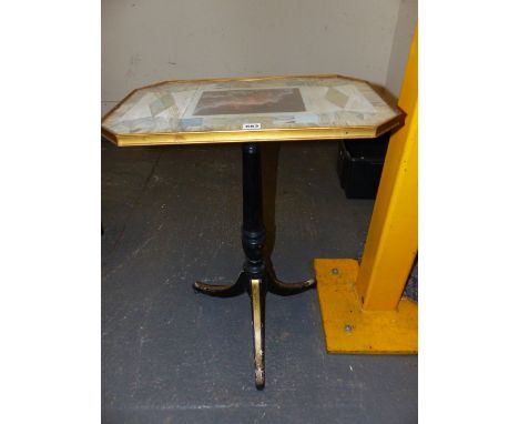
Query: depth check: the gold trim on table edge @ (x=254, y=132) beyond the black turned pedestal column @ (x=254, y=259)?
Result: no
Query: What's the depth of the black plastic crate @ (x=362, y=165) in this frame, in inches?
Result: Around 70.3 in.
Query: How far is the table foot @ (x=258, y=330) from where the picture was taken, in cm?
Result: I'd say 119.9 cm.
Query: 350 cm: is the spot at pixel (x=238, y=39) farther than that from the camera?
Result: no
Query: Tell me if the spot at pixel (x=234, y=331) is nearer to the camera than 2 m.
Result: yes
